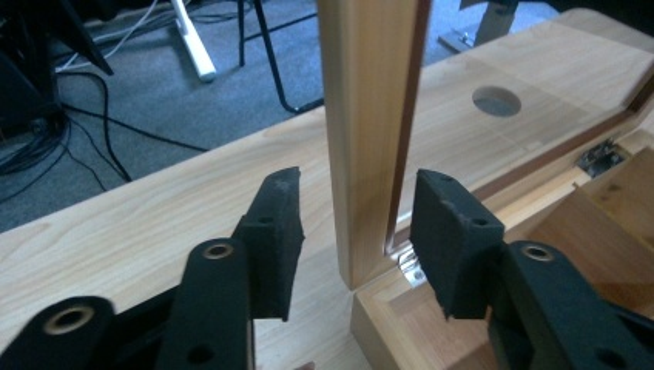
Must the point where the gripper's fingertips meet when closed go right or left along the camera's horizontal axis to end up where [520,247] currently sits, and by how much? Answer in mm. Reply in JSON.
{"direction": "right", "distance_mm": 32}

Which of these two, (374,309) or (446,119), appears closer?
(374,309)

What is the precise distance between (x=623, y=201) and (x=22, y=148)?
1.50 metres

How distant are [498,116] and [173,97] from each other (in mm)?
1256

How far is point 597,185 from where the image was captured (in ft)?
0.75

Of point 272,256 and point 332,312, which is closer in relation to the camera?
point 272,256

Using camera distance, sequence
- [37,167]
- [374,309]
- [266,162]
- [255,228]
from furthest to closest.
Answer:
[37,167]
[266,162]
[374,309]
[255,228]

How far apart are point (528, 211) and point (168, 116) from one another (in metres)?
1.29

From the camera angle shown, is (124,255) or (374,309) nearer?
(374,309)

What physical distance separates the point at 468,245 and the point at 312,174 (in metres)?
0.23

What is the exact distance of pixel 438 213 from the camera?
0.297ft

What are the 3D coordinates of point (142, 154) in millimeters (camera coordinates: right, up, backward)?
(-626, 104, -1132)

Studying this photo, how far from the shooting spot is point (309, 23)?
5.152 ft

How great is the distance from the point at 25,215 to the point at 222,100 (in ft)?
2.34

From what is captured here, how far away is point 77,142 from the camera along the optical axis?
3.849ft

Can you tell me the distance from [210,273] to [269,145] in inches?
10.56

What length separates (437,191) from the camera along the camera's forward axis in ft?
0.30

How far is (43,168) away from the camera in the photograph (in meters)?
1.10

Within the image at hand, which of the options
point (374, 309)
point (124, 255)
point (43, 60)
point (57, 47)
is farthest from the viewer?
point (57, 47)

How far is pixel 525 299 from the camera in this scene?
6.1cm

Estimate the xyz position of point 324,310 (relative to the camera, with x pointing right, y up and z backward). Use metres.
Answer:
(-0.002, -0.087, -0.232)

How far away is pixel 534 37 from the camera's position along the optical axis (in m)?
0.42

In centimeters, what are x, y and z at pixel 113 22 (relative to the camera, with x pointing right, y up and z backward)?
(-103.0, 78.8, -160.0)

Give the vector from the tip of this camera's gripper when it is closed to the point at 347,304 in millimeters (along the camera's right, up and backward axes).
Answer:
(5, -76, -121)

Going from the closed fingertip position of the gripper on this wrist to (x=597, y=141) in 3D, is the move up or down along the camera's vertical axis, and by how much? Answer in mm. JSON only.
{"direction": "up", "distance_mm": 36}

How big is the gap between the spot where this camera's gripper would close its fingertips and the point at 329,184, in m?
0.18

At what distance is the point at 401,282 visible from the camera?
16.8cm
